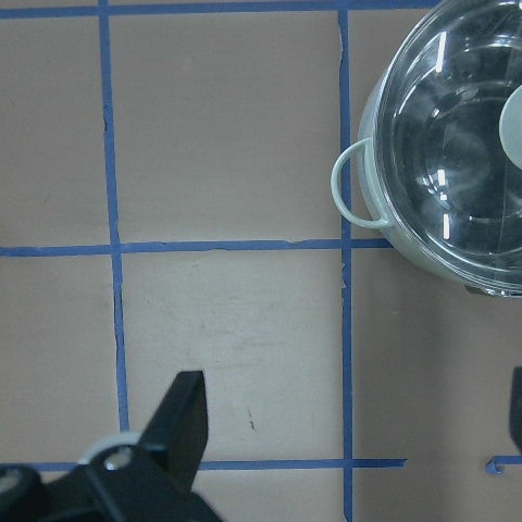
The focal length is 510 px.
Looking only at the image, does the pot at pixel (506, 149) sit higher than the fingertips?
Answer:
Yes.
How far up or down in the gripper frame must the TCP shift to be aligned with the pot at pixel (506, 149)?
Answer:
2.9 inches up.
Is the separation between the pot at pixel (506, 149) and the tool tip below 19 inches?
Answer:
Yes.
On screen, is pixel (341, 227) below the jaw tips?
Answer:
No.
